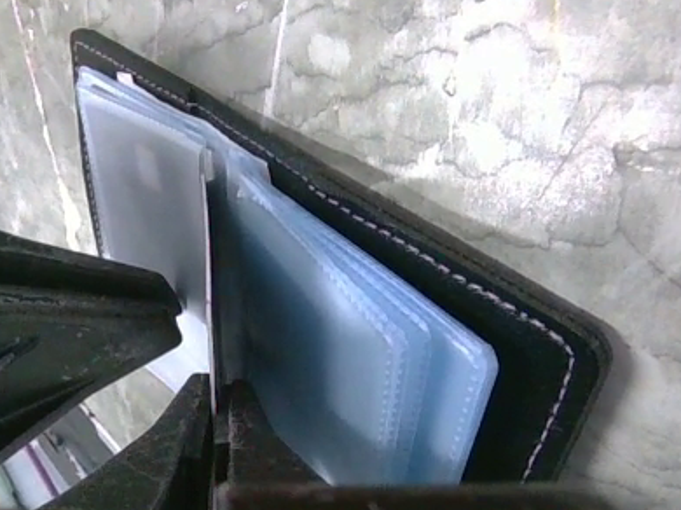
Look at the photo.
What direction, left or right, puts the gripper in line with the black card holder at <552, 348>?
right
